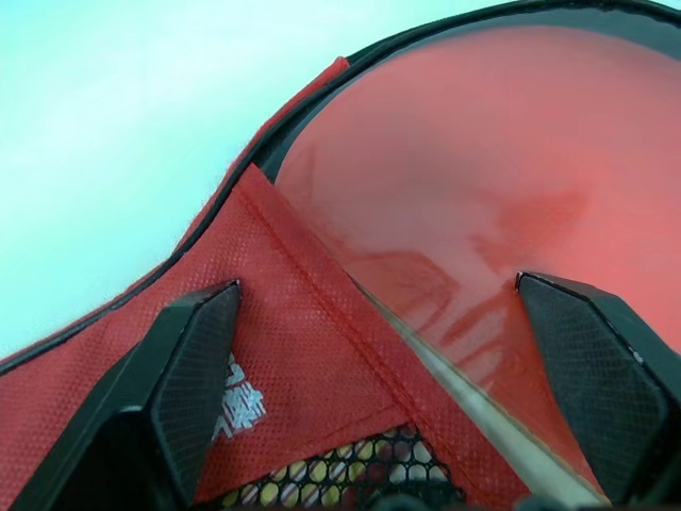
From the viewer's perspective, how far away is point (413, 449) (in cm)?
8.7

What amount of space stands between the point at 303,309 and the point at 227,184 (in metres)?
0.044

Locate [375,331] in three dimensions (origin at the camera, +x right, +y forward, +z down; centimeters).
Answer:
(0.9, 9.6, 1.8)

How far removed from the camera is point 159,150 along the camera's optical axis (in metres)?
0.139

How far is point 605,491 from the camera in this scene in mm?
70

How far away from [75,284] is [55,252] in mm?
15

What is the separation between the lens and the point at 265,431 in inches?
3.50

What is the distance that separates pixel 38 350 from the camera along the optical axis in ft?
0.338

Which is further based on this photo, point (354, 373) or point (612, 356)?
point (354, 373)

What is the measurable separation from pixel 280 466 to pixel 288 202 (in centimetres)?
6.7

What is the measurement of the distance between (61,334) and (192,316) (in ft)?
0.178

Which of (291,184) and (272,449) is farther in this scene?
(291,184)

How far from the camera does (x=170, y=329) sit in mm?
72

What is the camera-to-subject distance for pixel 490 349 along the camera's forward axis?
101mm

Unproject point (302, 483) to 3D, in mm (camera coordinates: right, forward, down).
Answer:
(-6, 85, 47)

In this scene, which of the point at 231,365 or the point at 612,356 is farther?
the point at 231,365

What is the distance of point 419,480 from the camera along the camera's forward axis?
0.084 m

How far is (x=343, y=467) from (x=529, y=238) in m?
0.075

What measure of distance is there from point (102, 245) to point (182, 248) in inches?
1.03

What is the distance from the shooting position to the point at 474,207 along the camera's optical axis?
117 mm

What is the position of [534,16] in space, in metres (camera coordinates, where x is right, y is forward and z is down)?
(0.070, 0.146, -0.083)
